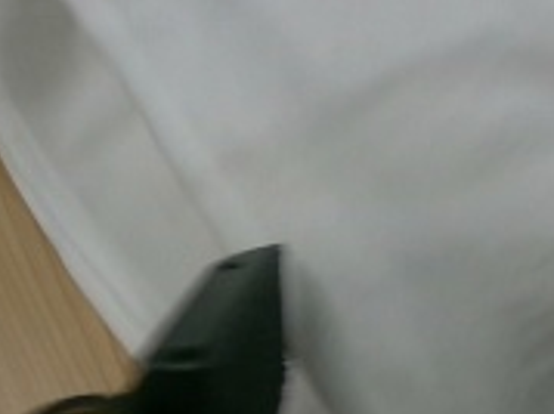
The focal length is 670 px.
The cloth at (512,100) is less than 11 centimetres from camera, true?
no
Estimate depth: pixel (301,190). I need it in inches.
6.7 inches
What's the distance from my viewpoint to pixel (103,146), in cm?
18.6 centimetres
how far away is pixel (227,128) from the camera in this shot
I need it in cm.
17.8 centimetres
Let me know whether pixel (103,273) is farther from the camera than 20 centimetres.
no
